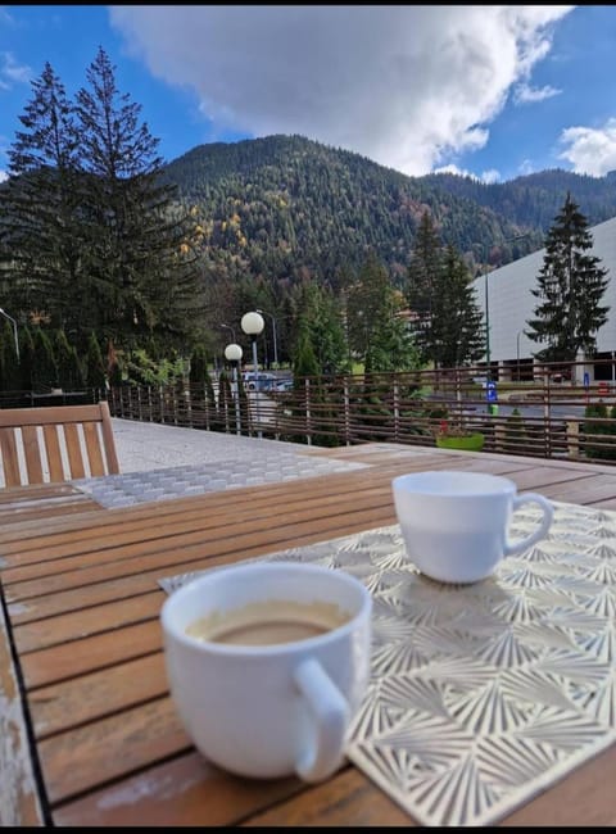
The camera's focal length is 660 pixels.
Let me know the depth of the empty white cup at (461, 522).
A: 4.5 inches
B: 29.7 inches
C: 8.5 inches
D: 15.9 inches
D
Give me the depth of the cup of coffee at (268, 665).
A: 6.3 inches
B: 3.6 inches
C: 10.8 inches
C
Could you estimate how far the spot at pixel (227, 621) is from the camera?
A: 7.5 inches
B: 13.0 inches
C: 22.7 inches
B
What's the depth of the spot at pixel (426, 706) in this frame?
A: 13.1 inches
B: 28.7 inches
A
